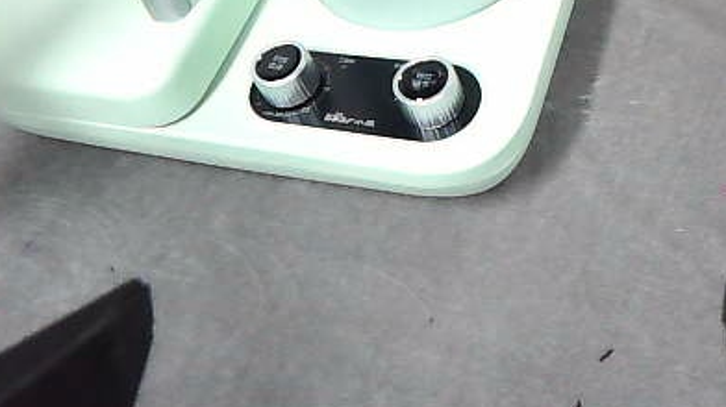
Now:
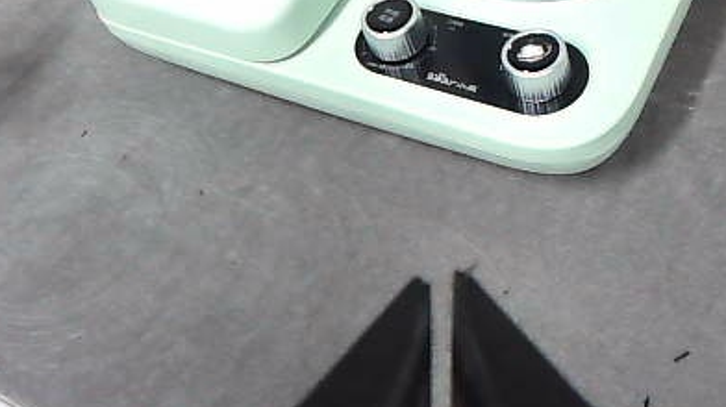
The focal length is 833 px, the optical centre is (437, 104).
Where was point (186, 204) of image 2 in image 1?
[98, 283]
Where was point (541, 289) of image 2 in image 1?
[465, 311]
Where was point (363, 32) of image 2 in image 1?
[255, 82]
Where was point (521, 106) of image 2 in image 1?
[420, 134]
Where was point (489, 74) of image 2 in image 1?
[385, 107]
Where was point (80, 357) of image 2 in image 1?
out of view
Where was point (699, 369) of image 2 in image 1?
[623, 364]
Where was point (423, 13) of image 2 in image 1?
[312, 56]
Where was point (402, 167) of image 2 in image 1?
[315, 211]
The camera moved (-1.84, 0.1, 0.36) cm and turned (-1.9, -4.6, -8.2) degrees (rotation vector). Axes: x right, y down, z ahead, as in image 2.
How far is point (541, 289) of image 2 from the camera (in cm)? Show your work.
Match in image 1: (465, 311)
Lens distortion: small
Without the rotation = (465, 311) rotated by (1.9, 4.6, 8.2) degrees = (504, 289)
Shift in x = 504 − 541 = -37 px
Pixels from centre = 504 − 437 = 67 px
Depth = (focal length × move right − pixels from centre × move ahead) / shift = (833 × (-1.84) − 67 × 0.36) / (-37) = (-1532.72 − 24.12) / (-37) = -1556.84 / (-37) = 42.1 cm
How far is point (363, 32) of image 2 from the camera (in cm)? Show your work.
Match in image 1: (255, 82)
Lens distortion: small
Without the rotation = (255, 82) rotated by (1.9, 4.6, 8.2) degrees = (330, 34)
Shift in x = 330 − 363 = -33 px
Pixels from centre = 330 − 437 = -107 px
Depth = (focal length × move right − pixels from centre × move ahead) / shift = (833 × (-1.84) − (-107) × 0.36) / (-33) = (-1532.72 − (-38.52)) / (-33) = -1494.2 / (-33) = 45.3 cm
